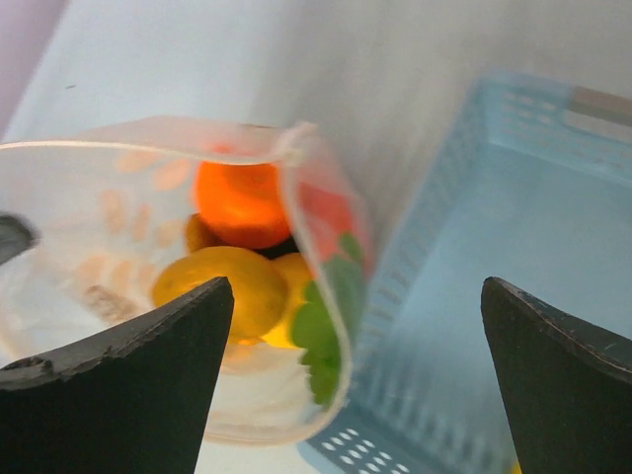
depth of point [166, 279] approx. 269 mm
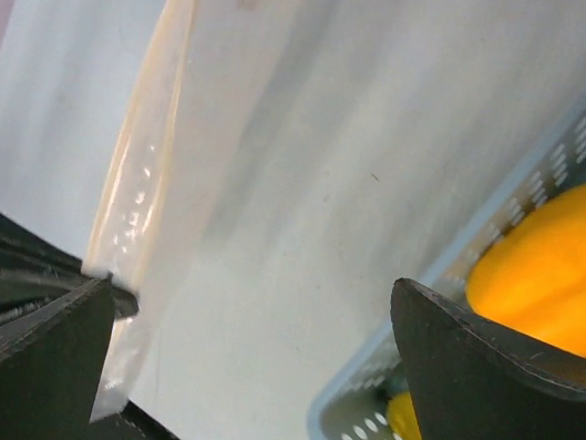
depth of point [239, 416] approx. 348 mm
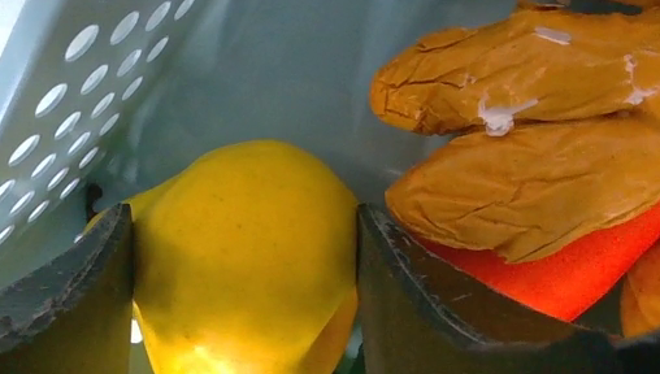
depth of point [654, 366] approx. 37 mm
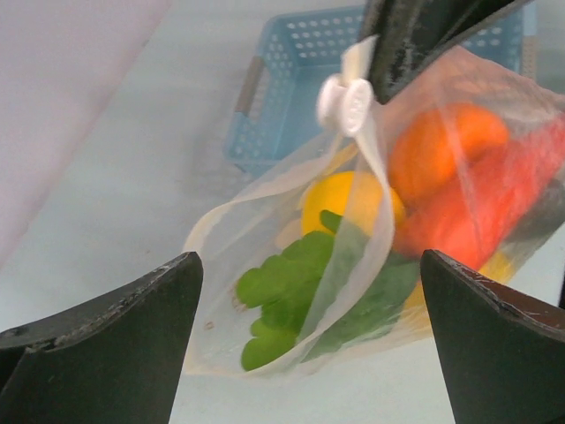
depth of point [176, 59] approx. 667 mm
